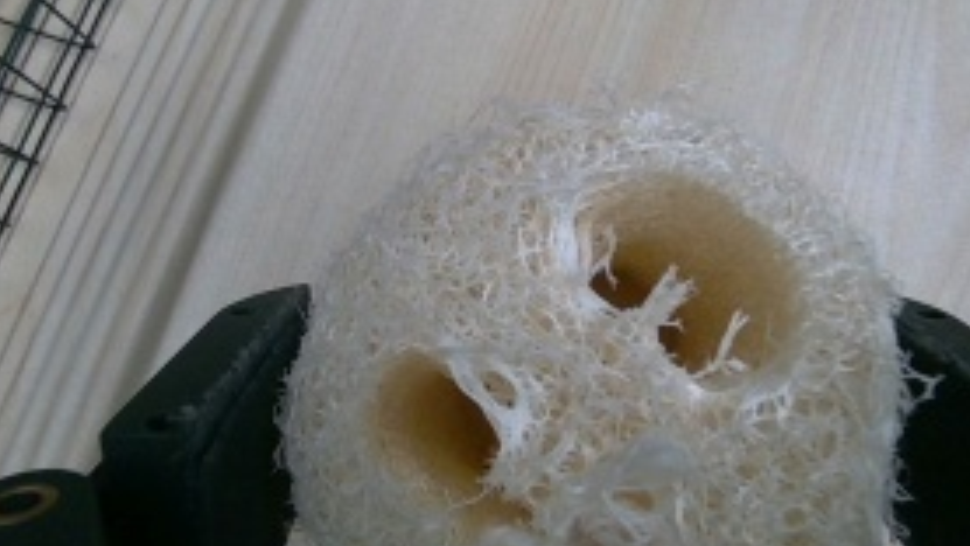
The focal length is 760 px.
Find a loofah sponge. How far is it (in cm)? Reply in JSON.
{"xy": [593, 418], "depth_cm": 6.8}
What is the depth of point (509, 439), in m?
0.07
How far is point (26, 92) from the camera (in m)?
0.16
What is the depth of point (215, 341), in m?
0.08
